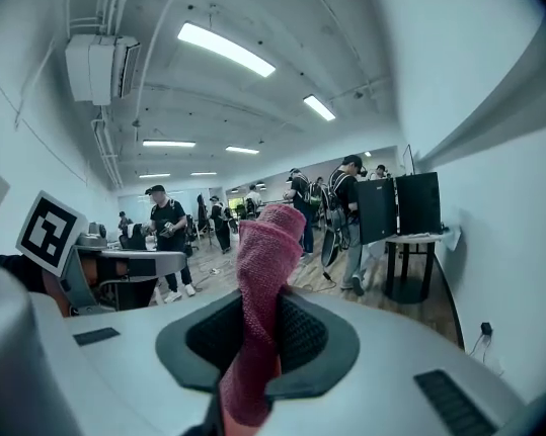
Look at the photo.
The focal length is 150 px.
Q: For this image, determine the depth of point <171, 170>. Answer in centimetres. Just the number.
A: 524.2
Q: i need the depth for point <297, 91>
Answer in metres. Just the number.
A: 2.697
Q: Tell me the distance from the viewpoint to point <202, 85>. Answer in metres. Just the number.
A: 2.095
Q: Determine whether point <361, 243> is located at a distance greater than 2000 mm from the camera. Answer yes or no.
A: no
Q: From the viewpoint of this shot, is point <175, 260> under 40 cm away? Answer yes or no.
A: yes
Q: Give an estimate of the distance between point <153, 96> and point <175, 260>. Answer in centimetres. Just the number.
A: 379.5
